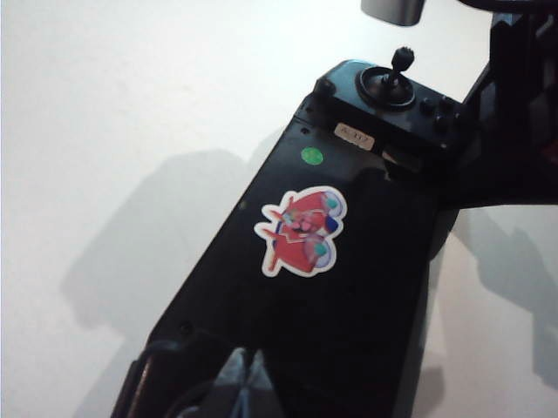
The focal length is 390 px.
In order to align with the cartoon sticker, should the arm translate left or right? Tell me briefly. From what I can see, right.
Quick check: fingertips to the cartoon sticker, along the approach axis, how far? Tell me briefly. 0.069 m or so.
